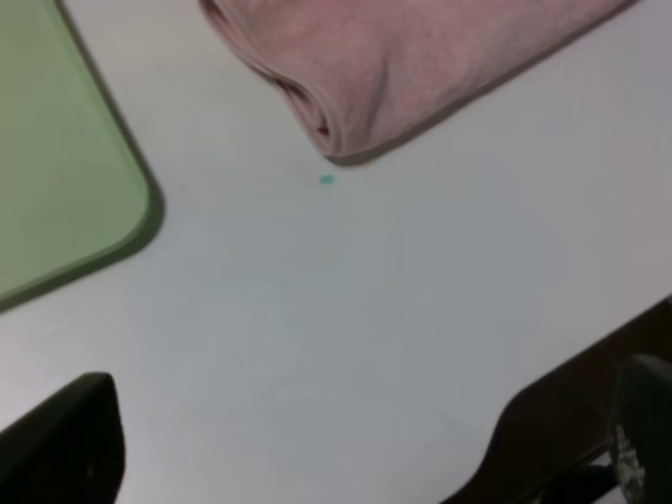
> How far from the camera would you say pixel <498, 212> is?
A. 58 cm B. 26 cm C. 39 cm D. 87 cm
C
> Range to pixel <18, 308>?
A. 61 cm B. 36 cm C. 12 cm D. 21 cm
B
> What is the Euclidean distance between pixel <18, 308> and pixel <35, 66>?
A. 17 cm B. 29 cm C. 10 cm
A
